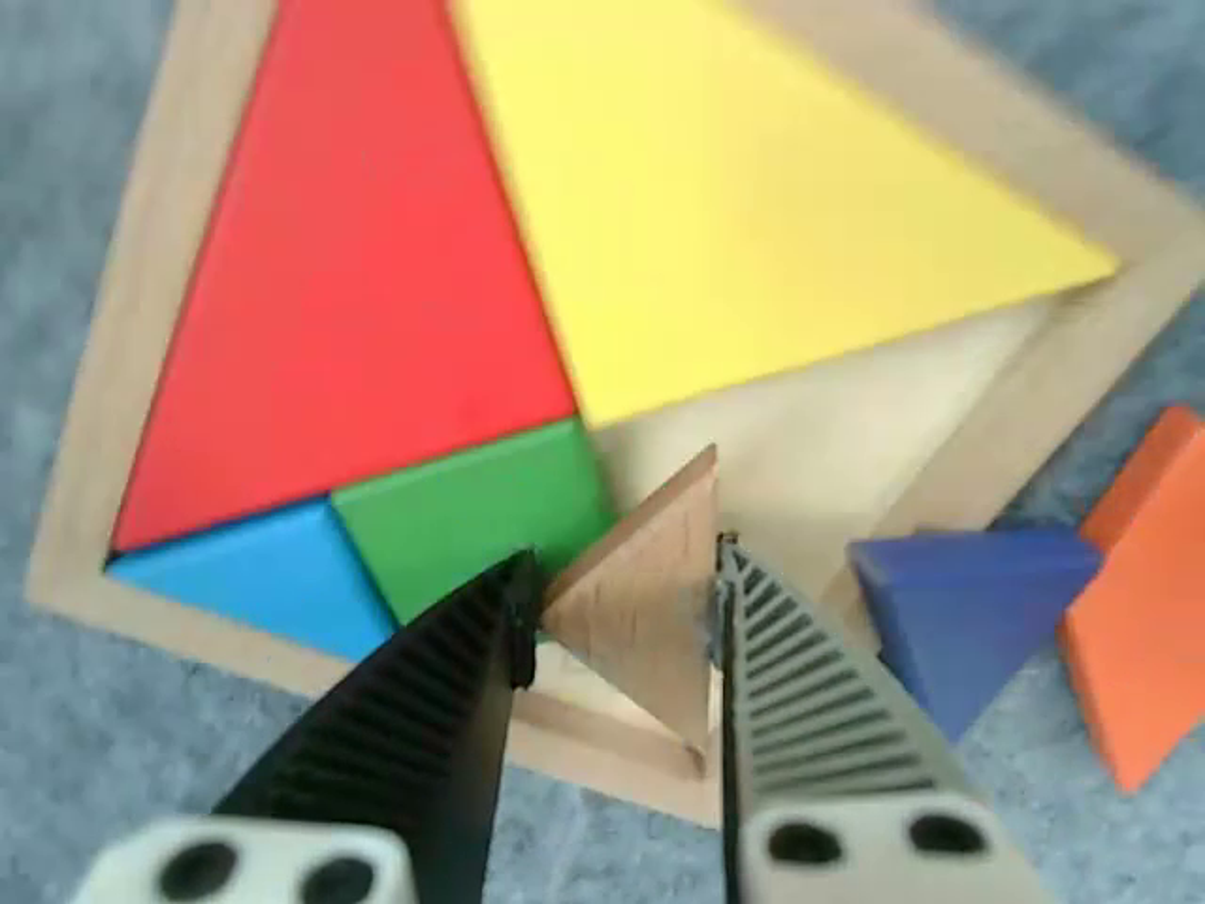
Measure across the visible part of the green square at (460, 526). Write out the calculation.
Physical size ≈ 3.6 cm
Edge pixels: (363, 558), (601, 480)
Size in pixels = √((601 − 363)² + (558 − 480)²) = 250 px
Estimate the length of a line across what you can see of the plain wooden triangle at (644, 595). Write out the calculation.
Physical size ≈ 2.2 cm
Edge pixels: (549, 592), (707, 598)
Size in pixels = √((707 − 549)² + (598 − 592)²) = 158 px
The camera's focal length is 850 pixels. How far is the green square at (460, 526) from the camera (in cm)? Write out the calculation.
Depth = focal length × physical size ÷ size in pixels = 850 × 3.6 ÷ 250 = 12.2 cm
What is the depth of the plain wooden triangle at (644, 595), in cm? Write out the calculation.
Depth = focal length × physical size ÷ size in pixels = 850 × 2.2 ÷ 158 = 11.8 cm
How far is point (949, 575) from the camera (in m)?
0.116
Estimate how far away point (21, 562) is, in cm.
13.1
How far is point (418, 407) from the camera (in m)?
0.110
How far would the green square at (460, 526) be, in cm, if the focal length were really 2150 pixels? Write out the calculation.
Depth = focal length × physical size ÷ size in pixels = 2150 × 3.6 ÷ 250 = 31.0 cm
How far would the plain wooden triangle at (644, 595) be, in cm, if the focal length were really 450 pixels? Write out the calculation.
Depth = focal length × physical size ÷ size in pixels = 450 × 2.2 ÷ 158 = 6.3 cm
